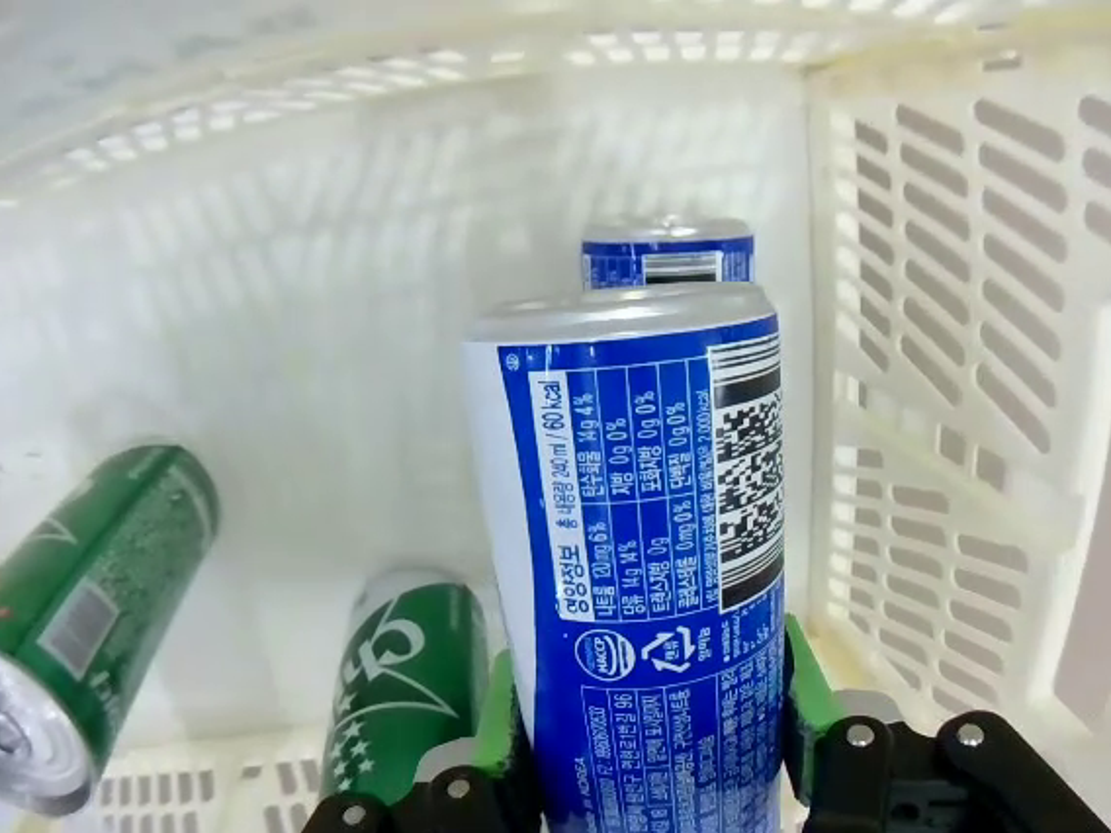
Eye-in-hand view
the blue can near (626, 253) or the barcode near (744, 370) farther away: the blue can
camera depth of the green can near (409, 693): 19.9 cm
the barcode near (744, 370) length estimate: 4.0 cm
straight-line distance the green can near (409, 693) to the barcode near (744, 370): 15.0 cm
